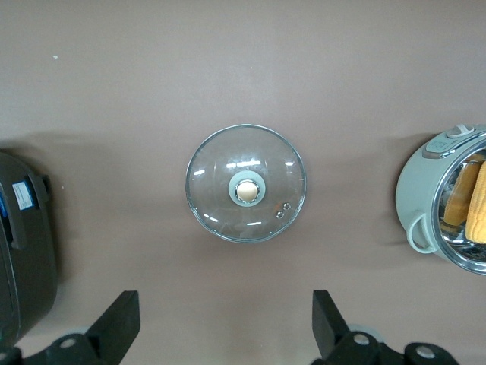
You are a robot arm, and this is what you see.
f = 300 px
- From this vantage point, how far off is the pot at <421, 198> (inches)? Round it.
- 19 inches
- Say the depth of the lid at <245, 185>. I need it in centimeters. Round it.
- 53 centimeters
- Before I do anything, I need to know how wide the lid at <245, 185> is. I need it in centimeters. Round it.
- 24 centimeters
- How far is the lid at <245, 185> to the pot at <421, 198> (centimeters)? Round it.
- 30 centimeters
